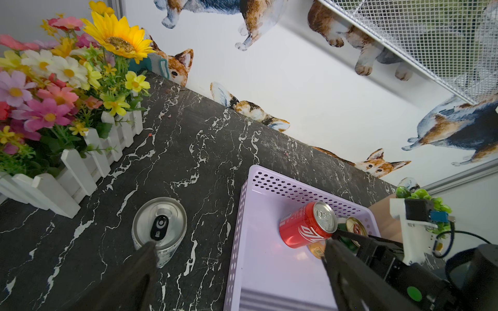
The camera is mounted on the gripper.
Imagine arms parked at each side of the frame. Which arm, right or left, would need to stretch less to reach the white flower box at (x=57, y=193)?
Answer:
left
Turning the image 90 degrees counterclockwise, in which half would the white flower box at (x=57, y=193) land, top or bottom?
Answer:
bottom
